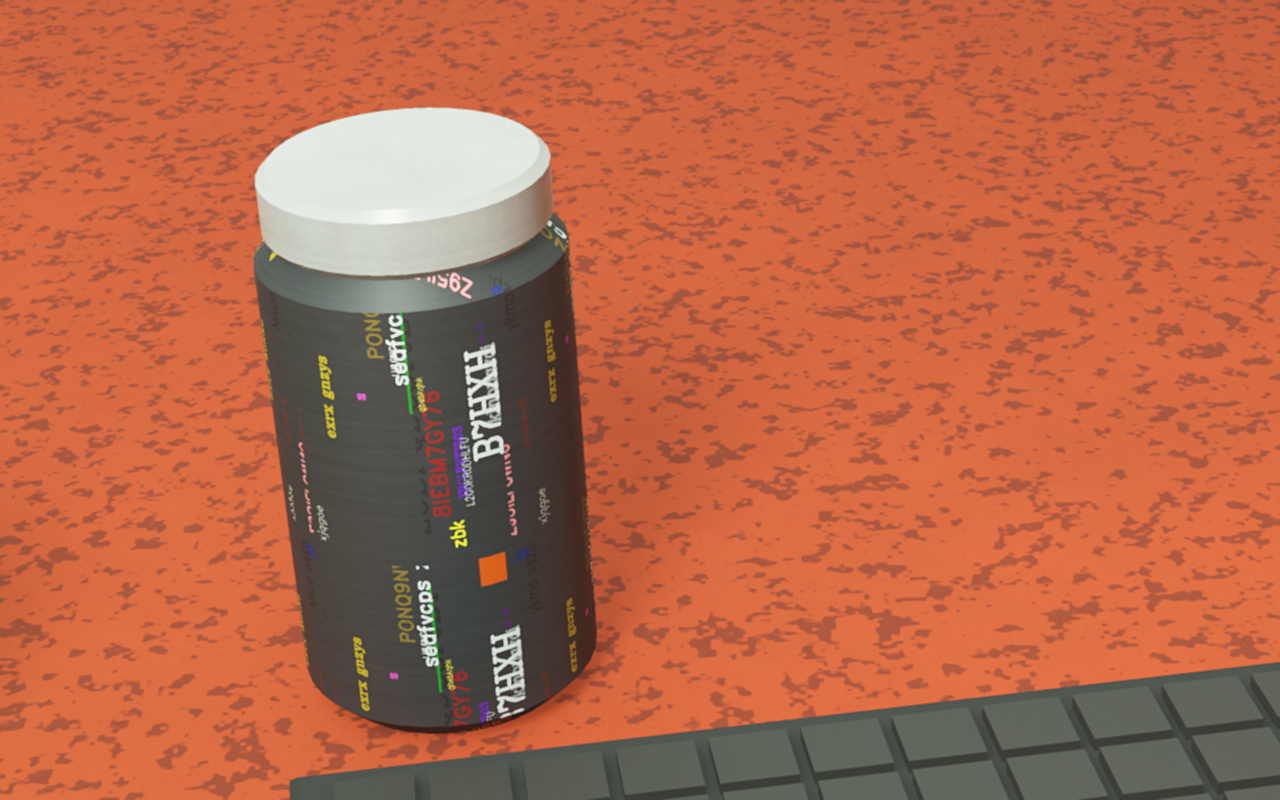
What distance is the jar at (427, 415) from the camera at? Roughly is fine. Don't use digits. fifty centimetres
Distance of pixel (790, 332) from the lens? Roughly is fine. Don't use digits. seventy-one centimetres
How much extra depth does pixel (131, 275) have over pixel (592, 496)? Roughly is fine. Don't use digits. fourteen centimetres
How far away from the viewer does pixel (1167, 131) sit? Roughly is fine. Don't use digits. eighty-four centimetres
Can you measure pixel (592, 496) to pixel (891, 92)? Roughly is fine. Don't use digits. thirty centimetres
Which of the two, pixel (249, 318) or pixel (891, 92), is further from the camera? pixel (891, 92)
